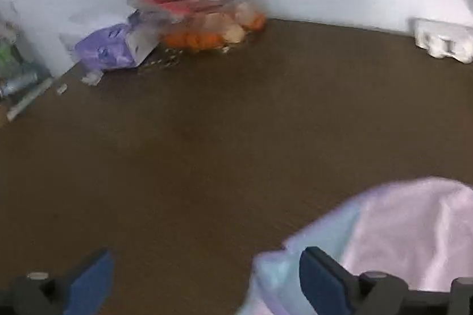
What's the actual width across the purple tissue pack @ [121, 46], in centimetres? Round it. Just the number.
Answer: 8
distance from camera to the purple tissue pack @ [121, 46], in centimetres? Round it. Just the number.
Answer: 77
